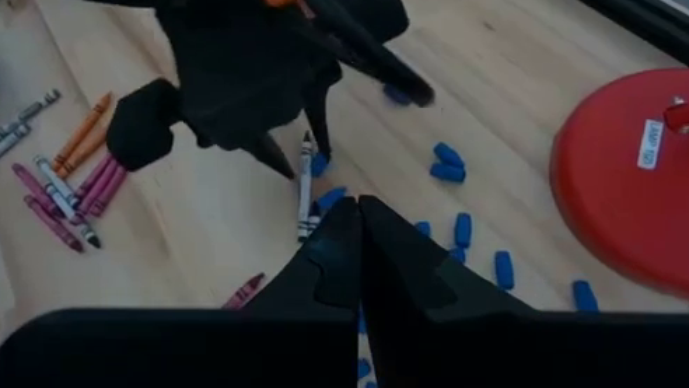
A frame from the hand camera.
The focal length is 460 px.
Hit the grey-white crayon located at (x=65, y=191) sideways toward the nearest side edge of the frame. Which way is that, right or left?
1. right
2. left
2
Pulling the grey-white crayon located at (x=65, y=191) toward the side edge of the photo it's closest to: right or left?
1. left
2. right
1
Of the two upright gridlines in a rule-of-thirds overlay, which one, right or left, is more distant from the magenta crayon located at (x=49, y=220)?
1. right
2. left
1
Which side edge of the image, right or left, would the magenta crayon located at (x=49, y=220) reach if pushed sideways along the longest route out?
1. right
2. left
1
